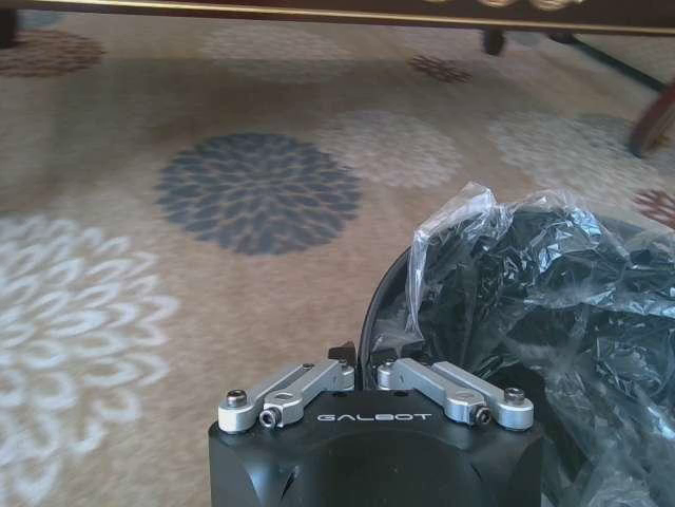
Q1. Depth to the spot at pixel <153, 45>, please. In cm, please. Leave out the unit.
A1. 114.6

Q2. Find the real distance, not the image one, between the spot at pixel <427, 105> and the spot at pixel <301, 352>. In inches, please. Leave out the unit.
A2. 33.7

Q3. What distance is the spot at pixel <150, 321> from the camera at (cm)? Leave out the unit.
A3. 54.5

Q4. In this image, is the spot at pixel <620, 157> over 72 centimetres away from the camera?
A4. Yes

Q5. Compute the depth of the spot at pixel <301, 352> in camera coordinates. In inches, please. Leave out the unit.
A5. 21.6

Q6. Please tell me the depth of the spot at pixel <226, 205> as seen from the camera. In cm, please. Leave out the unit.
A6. 72.7

